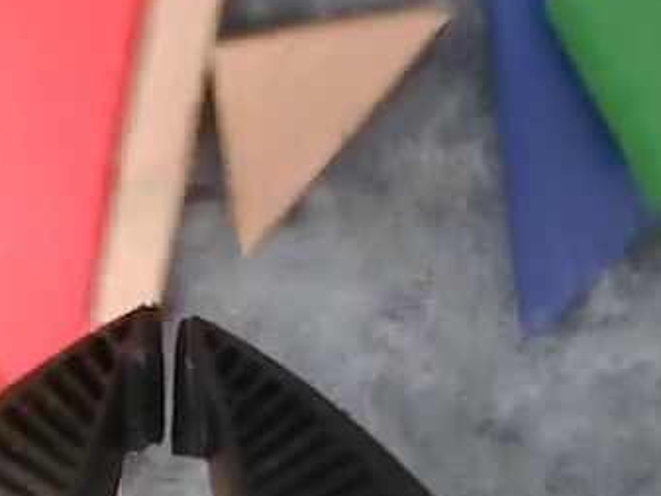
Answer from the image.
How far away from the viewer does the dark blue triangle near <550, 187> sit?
14.1cm

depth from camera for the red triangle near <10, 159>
12.9cm

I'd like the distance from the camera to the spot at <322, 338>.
15.7cm

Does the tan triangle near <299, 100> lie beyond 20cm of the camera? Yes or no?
no

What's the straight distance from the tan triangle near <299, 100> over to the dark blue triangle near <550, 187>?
4.0cm

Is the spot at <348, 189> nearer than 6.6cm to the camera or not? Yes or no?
no

